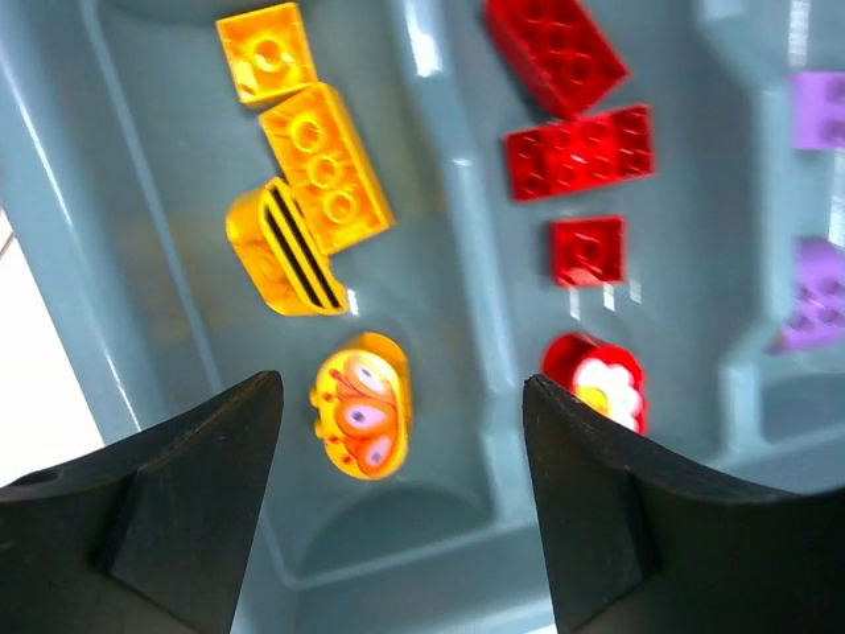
[request] Answer false or true: in the wrist camera view, the gripper is to the right of the purple brick located at (820, 91).
[reply] false
[request] A card covers exactly one half of the image, left or right. Which half must it be if the part of the teal plastic tray located at (130, 144) is hidden?
[reply] left
[request] I want a half-size crop that excludes the part of the teal plastic tray located at (130, 144). Which half do I discard, right or left?
[reply] left
